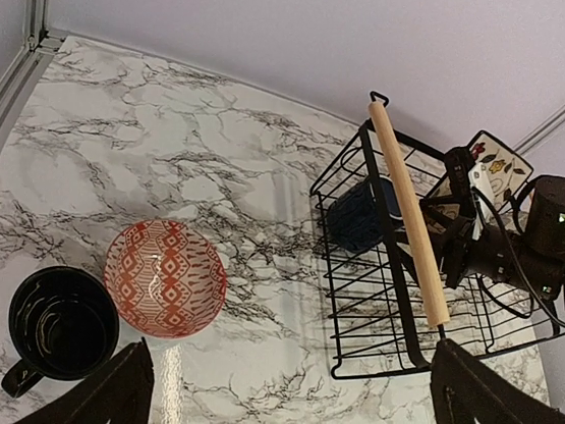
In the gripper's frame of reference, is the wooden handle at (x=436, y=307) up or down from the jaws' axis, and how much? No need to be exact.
10 centimeters down
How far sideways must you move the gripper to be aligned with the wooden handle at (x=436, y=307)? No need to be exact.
12 centimeters right
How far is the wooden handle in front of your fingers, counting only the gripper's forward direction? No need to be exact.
12 centimeters
